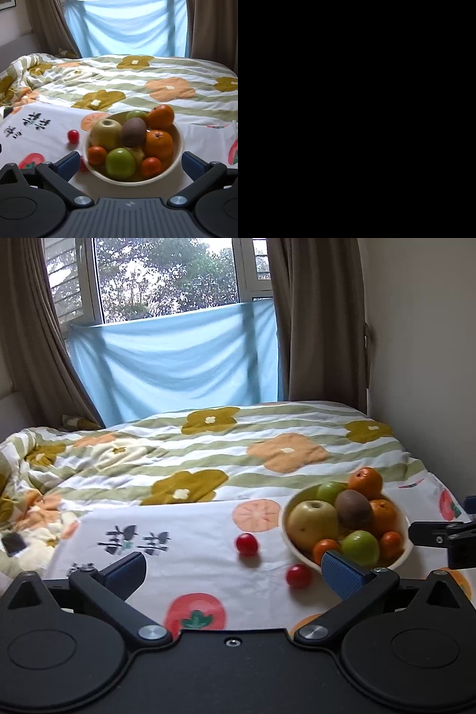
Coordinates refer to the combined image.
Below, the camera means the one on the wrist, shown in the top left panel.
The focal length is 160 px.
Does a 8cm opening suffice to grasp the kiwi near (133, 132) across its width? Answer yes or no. yes
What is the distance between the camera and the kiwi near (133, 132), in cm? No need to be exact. 28cm
